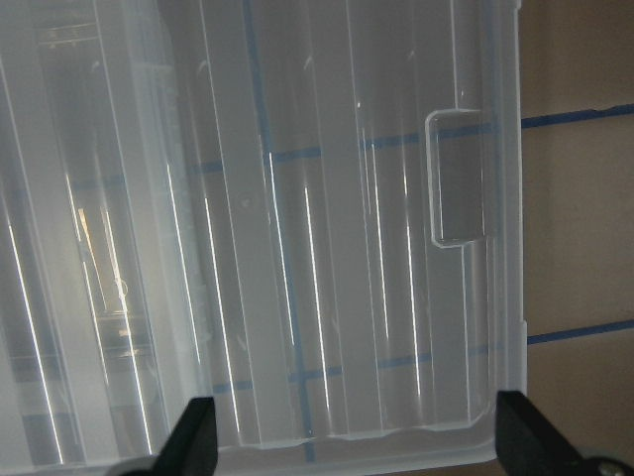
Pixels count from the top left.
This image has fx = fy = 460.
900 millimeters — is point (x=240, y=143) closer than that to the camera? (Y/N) Y.
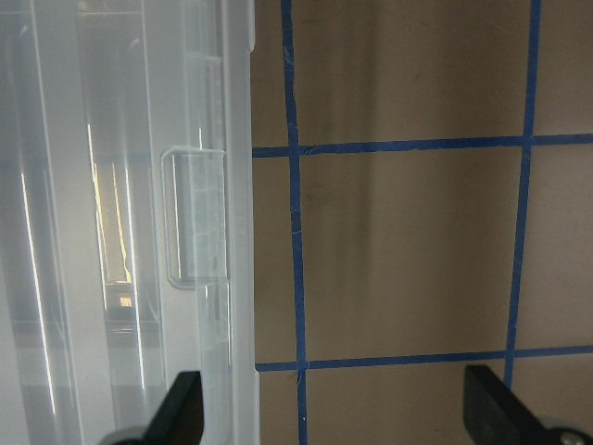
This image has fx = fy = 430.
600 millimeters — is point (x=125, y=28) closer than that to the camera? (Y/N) Y.
